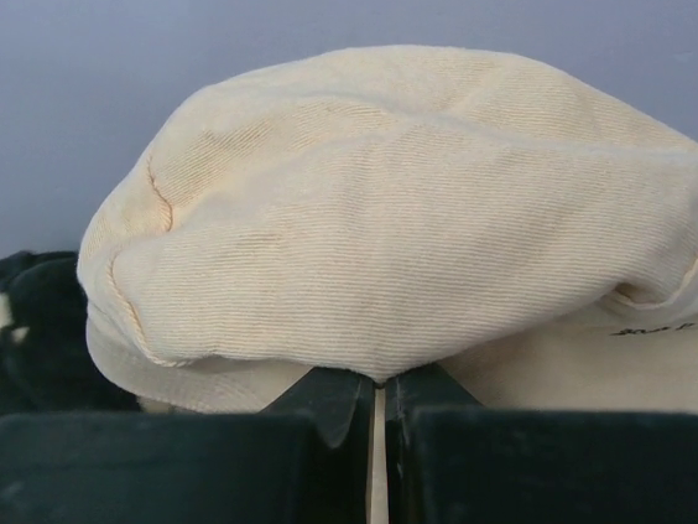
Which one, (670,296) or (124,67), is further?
(124,67)

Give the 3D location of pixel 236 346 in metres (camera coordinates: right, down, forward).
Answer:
(-0.021, 0.016, 0.104)

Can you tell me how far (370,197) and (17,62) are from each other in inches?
16.93

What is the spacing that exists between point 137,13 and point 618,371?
0.378 meters

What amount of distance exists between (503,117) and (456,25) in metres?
0.266

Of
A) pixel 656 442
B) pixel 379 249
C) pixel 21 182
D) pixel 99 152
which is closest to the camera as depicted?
pixel 656 442

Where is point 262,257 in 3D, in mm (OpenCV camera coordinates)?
(-16, -1, 102)

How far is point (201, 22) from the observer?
14.63 inches

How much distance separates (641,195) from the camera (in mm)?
99

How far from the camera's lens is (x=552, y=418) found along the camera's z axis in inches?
1.32

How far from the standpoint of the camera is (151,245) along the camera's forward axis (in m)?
0.113

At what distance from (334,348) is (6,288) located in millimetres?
462

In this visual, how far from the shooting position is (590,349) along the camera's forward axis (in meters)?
0.129

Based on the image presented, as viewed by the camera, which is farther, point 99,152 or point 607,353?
point 99,152

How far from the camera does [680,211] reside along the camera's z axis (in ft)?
0.329

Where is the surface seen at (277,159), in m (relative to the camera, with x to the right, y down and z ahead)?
(-0.015, -0.021, 0.113)

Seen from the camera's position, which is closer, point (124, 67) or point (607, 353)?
point (607, 353)

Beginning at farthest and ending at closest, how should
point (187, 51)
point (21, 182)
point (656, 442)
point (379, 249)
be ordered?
1. point (21, 182)
2. point (187, 51)
3. point (379, 249)
4. point (656, 442)

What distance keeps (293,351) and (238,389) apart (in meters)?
0.037

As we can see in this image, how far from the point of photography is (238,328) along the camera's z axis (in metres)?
0.104

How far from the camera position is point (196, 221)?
11.5 centimetres

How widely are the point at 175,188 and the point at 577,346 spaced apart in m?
0.102

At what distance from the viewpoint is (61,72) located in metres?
0.418
